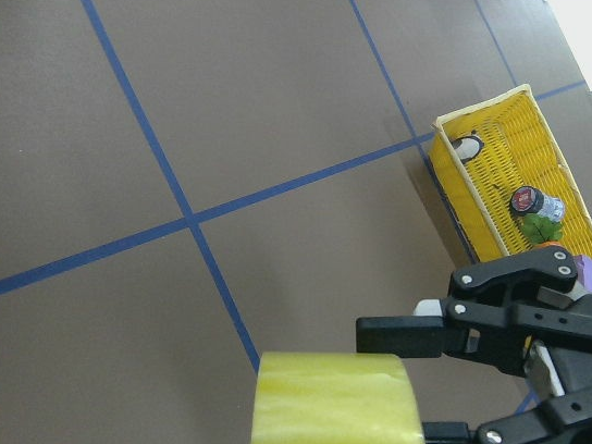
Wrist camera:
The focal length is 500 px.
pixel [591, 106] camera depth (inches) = 48.8
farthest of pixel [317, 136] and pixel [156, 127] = pixel [317, 136]
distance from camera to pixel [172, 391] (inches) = 16.1
